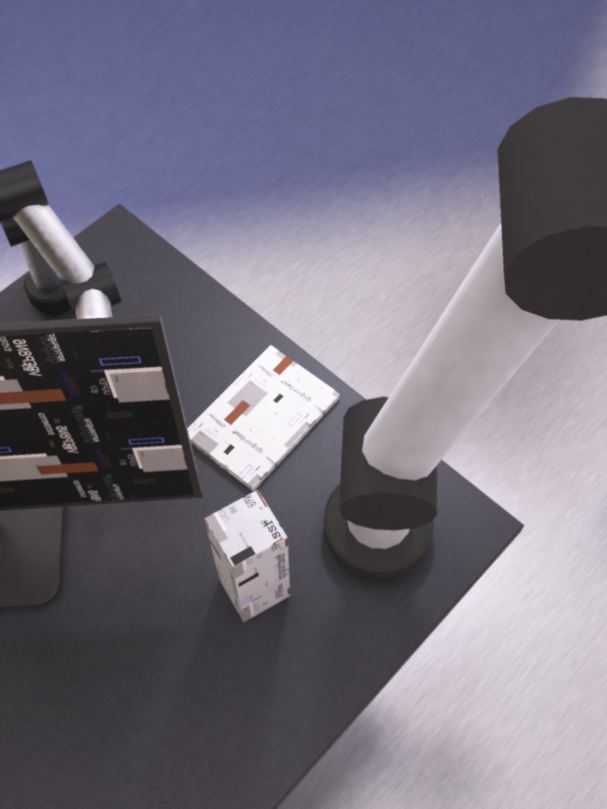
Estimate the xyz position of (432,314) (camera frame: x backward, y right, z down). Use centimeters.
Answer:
(-244.2, 33.7, -23.6)

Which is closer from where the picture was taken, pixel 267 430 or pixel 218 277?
pixel 267 430

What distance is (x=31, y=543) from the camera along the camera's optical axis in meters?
1.23

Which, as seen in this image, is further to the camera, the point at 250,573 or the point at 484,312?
the point at 250,573

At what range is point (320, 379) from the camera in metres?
1.36

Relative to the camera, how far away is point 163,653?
1166mm

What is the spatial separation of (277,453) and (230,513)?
0.26 metres

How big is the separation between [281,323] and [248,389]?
3.639ft

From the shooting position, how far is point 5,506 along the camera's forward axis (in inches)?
43.86

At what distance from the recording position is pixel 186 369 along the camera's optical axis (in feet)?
4.49

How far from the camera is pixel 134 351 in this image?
840mm

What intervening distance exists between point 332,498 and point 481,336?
1.656ft

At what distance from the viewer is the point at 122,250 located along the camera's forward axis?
58.04 inches

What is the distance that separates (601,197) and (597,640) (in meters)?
1.61

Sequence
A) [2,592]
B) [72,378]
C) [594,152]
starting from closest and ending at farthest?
[594,152]
[72,378]
[2,592]

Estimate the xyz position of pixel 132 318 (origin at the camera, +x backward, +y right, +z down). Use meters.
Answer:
(-0.802, -0.147, -0.074)

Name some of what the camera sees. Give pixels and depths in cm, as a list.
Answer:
- book (262, 417): 131.3 cm

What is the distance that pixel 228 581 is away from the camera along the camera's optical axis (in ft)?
3.64
